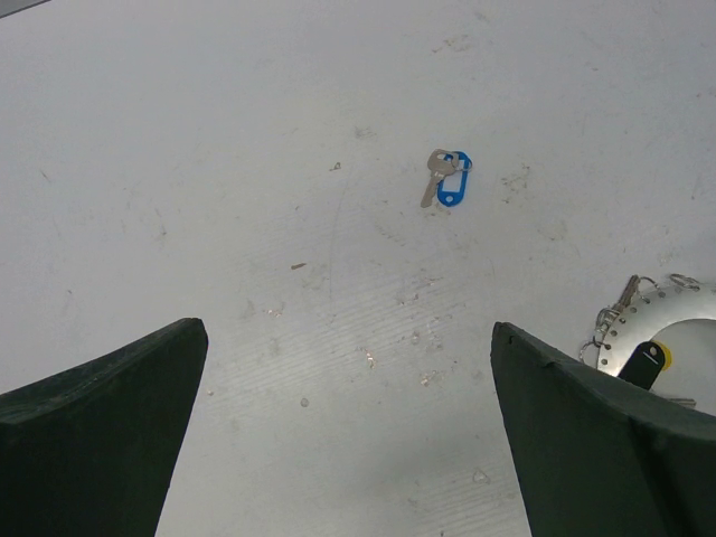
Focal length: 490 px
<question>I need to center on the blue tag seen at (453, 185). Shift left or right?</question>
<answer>To grasp the blue tag seen at (453, 185), the jaws have to slide right.</answer>
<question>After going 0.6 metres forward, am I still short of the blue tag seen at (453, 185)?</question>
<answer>nope</answer>
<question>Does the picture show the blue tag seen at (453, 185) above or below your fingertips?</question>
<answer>The blue tag seen at (453, 185) appears above the fingertips in the picture.</answer>
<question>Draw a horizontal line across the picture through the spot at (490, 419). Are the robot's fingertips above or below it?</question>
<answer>The robot's fingertips appear above the spot at (490, 419) in the picture.</answer>
